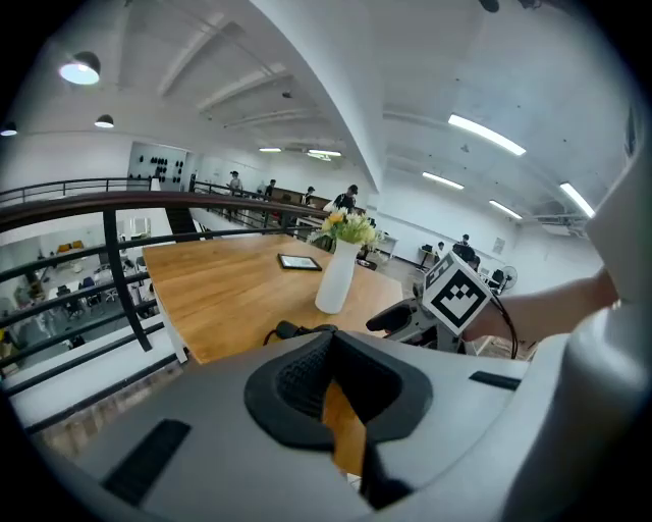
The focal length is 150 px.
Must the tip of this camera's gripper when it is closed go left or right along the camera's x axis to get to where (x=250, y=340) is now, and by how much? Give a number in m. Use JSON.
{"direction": "left", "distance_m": 0.179}

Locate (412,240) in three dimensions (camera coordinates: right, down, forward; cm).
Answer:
(351.2, -73.5, 575.5)

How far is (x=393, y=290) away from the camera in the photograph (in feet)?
2.726

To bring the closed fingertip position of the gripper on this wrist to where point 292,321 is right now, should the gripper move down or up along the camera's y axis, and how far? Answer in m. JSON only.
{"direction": "down", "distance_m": 0.123}

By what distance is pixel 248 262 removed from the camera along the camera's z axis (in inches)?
24.50

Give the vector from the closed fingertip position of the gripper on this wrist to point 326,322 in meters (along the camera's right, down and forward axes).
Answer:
(-0.006, 0.142, 0.333)

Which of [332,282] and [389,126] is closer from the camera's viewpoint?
[332,282]

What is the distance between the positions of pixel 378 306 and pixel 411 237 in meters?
6.153

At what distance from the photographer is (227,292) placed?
415 millimetres

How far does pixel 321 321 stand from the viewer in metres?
0.441

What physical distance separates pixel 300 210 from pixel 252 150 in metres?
7.180

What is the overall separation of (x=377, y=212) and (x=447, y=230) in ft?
9.701

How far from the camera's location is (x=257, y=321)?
0.359 m

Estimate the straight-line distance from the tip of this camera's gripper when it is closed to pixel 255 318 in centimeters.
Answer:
33.8

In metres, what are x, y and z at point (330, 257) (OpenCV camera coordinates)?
(0.033, -0.005, 1.066)

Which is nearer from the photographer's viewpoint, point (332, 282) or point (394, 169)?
point (332, 282)

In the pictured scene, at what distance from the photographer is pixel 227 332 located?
0.970 feet

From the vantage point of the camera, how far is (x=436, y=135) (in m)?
2.640

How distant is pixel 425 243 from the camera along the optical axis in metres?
5.579

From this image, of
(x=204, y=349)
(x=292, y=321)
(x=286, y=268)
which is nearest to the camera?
(x=204, y=349)

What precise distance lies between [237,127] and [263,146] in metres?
1.605

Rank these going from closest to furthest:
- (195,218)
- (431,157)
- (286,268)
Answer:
(286,268), (431,157), (195,218)

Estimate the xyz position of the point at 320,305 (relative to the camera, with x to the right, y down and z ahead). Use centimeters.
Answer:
(-1.8, 15.3, 48.2)

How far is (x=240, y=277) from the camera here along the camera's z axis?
507mm

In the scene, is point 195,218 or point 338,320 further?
point 195,218

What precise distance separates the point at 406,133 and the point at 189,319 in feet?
16.524

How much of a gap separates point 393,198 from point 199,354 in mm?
6650
